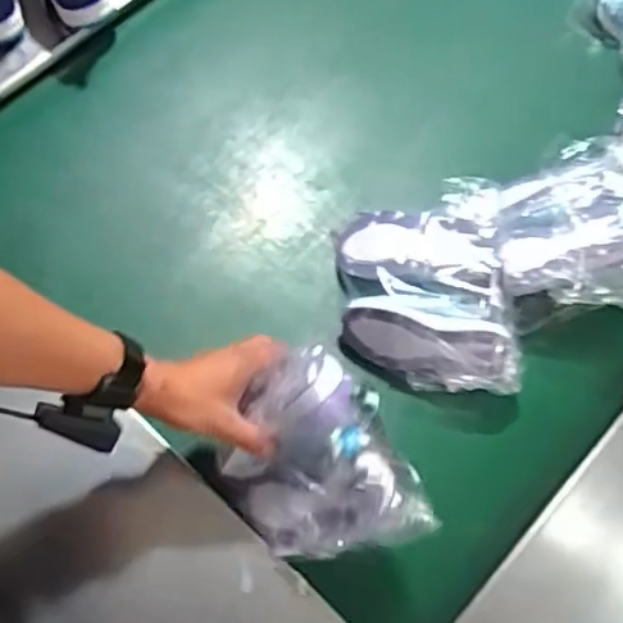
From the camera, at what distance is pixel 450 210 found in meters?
0.772

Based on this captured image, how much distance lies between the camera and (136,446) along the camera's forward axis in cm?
71.1

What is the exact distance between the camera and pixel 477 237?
757 millimetres

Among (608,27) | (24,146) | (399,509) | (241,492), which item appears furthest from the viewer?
(608,27)

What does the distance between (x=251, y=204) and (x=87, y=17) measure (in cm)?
33.3

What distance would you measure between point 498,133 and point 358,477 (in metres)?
0.524

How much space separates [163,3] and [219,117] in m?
0.200

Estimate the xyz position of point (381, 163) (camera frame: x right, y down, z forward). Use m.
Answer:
(0.086, -0.183, 0.897)

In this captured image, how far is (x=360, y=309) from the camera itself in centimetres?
75.7

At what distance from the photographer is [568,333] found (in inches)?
31.93

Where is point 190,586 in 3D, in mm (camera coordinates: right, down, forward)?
(-113, 257, 664)

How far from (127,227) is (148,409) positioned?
0.304m

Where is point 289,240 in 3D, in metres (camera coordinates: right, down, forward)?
(-0.027, -0.084, 0.850)

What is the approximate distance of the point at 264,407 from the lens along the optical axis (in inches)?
25.05

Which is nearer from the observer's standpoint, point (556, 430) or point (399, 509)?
point (399, 509)

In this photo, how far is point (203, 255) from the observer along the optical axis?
2.742ft

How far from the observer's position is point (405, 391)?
31.28 inches

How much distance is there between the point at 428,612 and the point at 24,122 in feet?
2.369

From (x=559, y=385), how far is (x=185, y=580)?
1.448 feet

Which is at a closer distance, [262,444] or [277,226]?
[262,444]

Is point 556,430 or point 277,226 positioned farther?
point 277,226

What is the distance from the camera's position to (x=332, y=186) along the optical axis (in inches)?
34.85

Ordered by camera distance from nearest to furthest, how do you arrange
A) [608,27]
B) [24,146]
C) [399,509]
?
[399,509] < [24,146] < [608,27]
